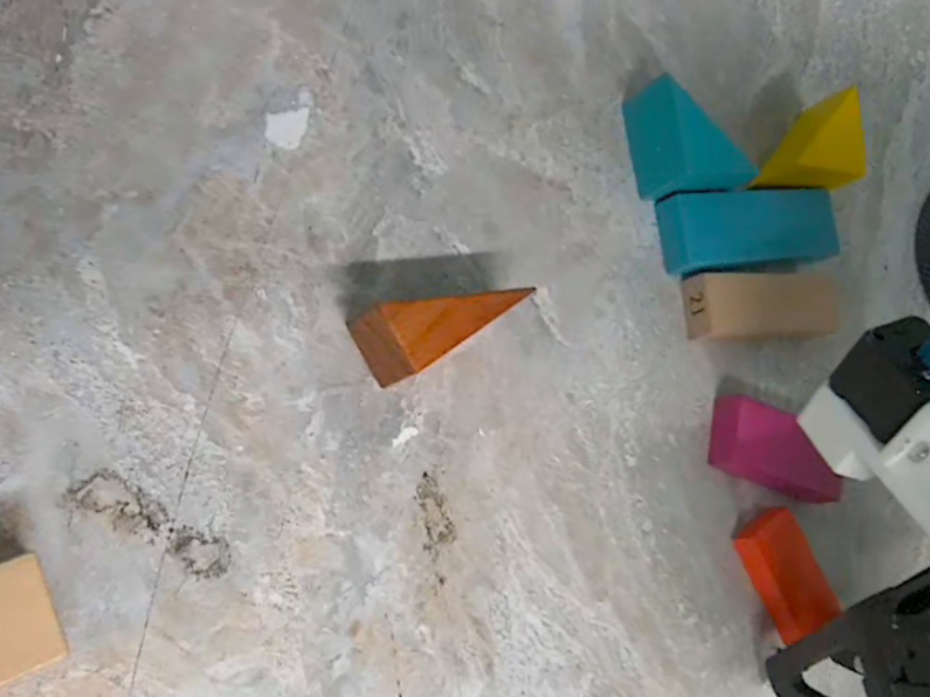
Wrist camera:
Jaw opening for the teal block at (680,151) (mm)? Around 48 millimeters across.
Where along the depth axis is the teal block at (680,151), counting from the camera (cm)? I'd say 36.6 centimeters.
